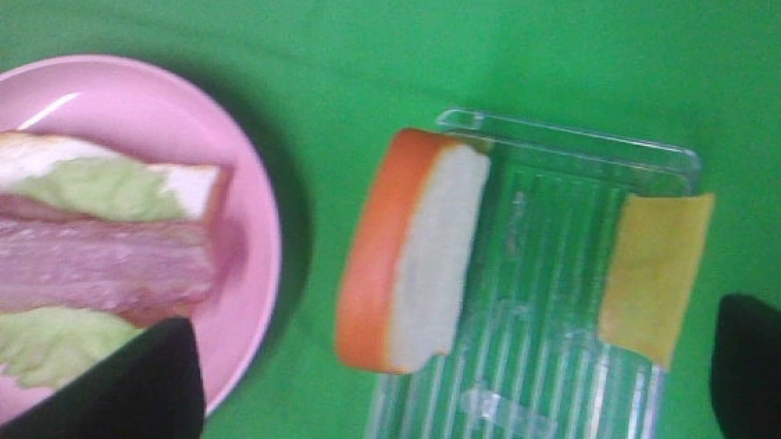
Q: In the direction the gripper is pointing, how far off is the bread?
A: 133 mm
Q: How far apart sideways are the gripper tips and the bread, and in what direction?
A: 8 mm left
